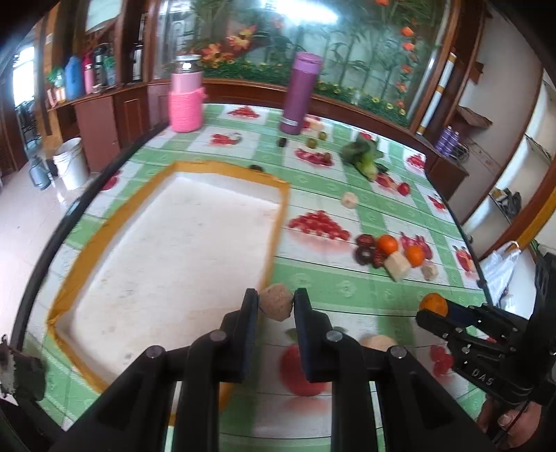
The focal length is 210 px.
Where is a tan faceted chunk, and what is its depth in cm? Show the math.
Position in the image: (276, 303)
Edge pixels: (273, 320), (277, 283)
Span in pixels = √((277 - 273)² + (320 - 283)²) = 37 px
Real span ≈ 2.2 cm
Depth = focal length × real span / span in pixels = 210 × 2.2 / 37 = 12.5 cm
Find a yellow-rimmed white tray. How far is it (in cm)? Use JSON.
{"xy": [281, 209], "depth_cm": 27.1}
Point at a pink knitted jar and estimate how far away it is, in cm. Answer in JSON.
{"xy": [186, 99], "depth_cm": 35.4}
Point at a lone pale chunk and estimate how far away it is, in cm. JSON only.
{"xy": [349, 201], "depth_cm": 33.5}
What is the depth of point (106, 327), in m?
0.152
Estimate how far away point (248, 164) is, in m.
0.369
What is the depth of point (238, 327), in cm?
8.2
